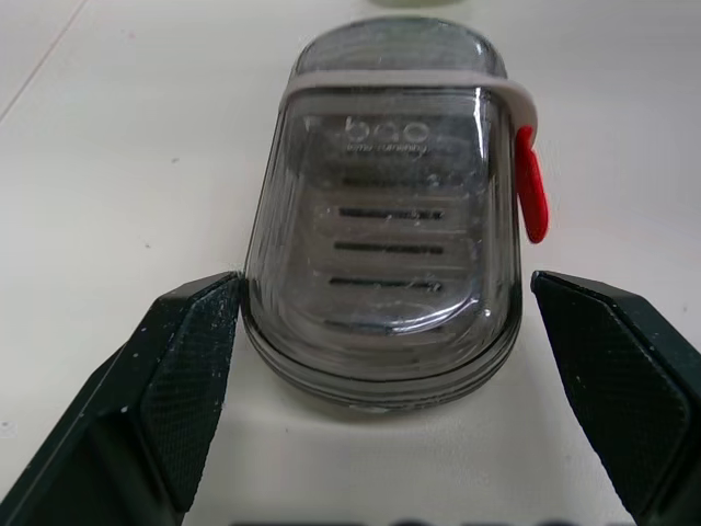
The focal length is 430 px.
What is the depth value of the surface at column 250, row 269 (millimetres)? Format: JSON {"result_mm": 95}
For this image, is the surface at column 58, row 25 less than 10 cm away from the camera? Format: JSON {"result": false}
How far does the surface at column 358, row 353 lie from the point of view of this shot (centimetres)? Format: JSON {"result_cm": 8.6}
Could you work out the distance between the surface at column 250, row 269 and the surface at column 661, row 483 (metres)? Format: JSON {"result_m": 0.081}
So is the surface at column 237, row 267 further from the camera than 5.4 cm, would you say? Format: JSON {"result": true}
